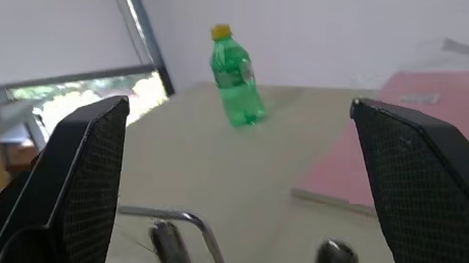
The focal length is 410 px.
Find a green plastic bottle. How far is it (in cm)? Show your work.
Location: (230, 59)
Edges: (219, 24), (249, 123)
Apparent span = √((249 - 219)² + (123 - 24)²) = 103 px
Real span ≈ 16.5 cm
Depth = focal length · real span / apparent span = 410 · 16.5 / 103 = 65.7 cm
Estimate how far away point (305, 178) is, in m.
0.456
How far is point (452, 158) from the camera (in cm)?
6.8
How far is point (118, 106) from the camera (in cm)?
9.4
